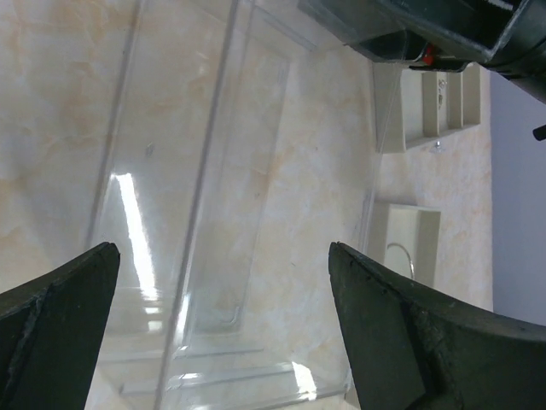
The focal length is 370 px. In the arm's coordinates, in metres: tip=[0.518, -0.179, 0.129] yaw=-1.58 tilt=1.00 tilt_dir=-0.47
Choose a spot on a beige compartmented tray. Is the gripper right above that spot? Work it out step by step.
Beige compartmented tray: pixel (438, 102)
Where the gripper would land: (125, 232)
Offset right in the image ≈ 0.396 m
Offset up in the image ≈ 0.145 m
Image right, in the arm's axes = (cos(yaw), sin(yaw)) = (cos(-1.58), sin(-1.58)) = (-0.009, -1.000)
Image up, in the arm's axes = (-sin(yaw), cos(yaw)) = (1.000, -0.009)
Move = offset right × image right + offset up × image up = 0.396 × (-0.009, -1.000) + 0.145 × (1.000, -0.009) = (0.141, -0.397) m
Target = tip + move = (0.518, -0.179) + (0.141, -0.397) = (0.659, -0.576) m
Distance to move = √(0.141² + (-0.397)²) = 0.421 m
Lined up (within 0.02 m)? 0.421 ≥ 0.02, so no
